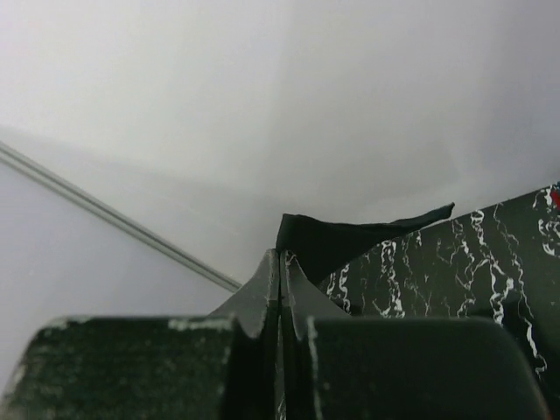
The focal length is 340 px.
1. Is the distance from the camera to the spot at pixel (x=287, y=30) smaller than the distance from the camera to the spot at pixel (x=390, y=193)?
yes
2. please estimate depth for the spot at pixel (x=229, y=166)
Roughly 29.2 inches from the viewpoint.
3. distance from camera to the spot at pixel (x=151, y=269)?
Depth: 38.4 inches.
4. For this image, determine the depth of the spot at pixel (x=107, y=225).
Roughly 36.5 inches.
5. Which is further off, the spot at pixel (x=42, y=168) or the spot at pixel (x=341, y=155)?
The spot at pixel (x=42, y=168).
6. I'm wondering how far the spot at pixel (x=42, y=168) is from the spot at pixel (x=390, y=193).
Just about 32.6 inches.
